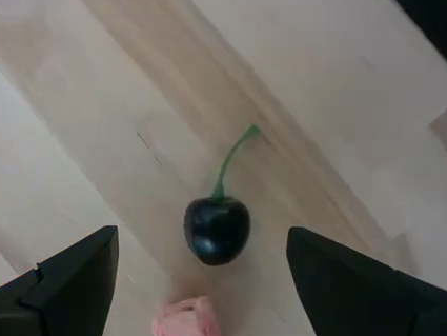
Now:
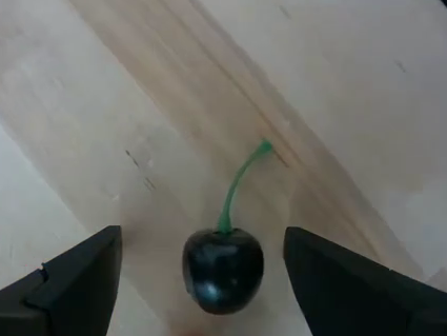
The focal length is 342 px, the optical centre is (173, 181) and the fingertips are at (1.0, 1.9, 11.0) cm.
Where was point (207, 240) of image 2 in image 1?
[204, 205]
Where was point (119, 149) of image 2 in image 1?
[130, 131]
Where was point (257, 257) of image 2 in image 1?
[245, 218]
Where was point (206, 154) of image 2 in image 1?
[204, 135]
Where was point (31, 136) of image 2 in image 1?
[58, 122]
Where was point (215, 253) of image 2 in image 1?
[210, 215]
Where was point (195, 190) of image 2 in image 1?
[194, 165]
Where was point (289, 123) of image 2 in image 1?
[273, 109]
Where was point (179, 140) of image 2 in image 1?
[181, 124]
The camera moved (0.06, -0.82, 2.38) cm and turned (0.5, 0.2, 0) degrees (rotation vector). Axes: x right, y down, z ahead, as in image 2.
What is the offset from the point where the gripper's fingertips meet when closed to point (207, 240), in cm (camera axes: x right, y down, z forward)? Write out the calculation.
Match in image 1: (204, 205)
Lens distortion: small
Corrected for the turn = (204, 205) rotated by (-0.5, -0.2, 0) degrees = (203, 208)
Parallax in y = 208 − 240 = -32 px
Pixels from centre = 208 − 181 = 27 px
Depth = (focal length × move down − pixels from centre × move ahead) / parallax = (342 × (-0.82) − 27 × 2.38) / (-32) = (-280.44 − 64.26) / (-32) = -344.7 / (-32) = 10.8 cm
Right of the camera = (x − centre x) × depth / focal length = (207 − 173) × 10.8 / 342 = 1.1 cm
Down from the camera = (y − centre y) × depth / focal length = (240 − 181) × 10.8 / 342 = 1.9 cm
Offset = (right, down, depth) − fingertips = (1.1, 1.9, 10.8) − (1.0, 1.9, 11.0) = (0.1, 0.0, -0.2) cm
Between the fingers? yes
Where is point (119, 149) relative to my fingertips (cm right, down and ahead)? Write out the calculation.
Match in image 1: (130, 131)
Lens distortion: small
Corrected for the turn = (130, 131) rotated by (-0.5, -0.2, 0) degrees = (129, 134)
Parallax in y = 134 − 149 = -15 px
Pixels from centre = 134 − 181 = -47 px
Depth = (focal length × move down − pixels from centre × move ahead) / parallax = (342 × (-0.82) − (-47) × 2.38) / (-15) = (-280.44 − (-111.86)) / (-15) = -168.58 / (-15) = 11.2 cm
Right of the camera = (x − centre x) × depth / focal length = (119 − 173) × 11.2 / 342 = -1.8 cm
Down from the camera = (y − centre y) × depth / focal length = (149 − 181) × 11.2 / 342 = -1.0 cm
Offset = (right, down, depth) − fingertips = (-1.8, -1.0, 11.2) − (1.0, 1.9, 11.0) = (-2.8, -2.9, 0.2) cm
Between the fingers? no
